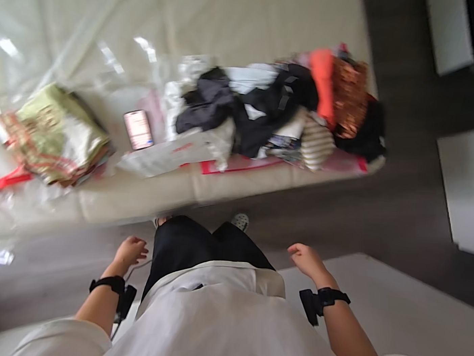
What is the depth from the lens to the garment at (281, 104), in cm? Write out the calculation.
Opposite edges: (235, 148), (315, 84)
Physical span across the view ≈ 36.2 cm
Span in the image = √((315 - 235)² + (148 - 84)²) = 102 px
Focal length ≈ 220 px
Depth = focal length × physical span / span in the image = 220 × 36.2 / 102 = 78.1 cm
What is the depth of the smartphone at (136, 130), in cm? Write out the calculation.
Opposite edges: (134, 110), (143, 148)
Physical span across the view ≈ 15.3 cm
Span in the image = √((143 - 134)² + (148 - 110)²) = 39 px
Depth = focal length × physical span / span in the image = 220 × 15.3 / 39 = 86.3 cm
